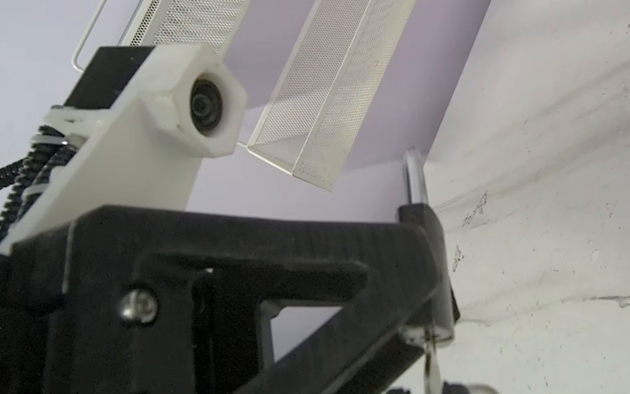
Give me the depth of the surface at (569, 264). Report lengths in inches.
About 11.7 in.
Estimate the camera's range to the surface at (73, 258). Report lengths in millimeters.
Depth: 106 mm.
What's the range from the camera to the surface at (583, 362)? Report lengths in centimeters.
I'd say 26.1 cm.
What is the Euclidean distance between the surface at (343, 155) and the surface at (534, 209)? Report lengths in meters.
About 0.229 m.
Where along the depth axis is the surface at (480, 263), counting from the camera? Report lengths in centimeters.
It's about 40.5 cm away.
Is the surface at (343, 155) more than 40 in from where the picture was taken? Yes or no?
No
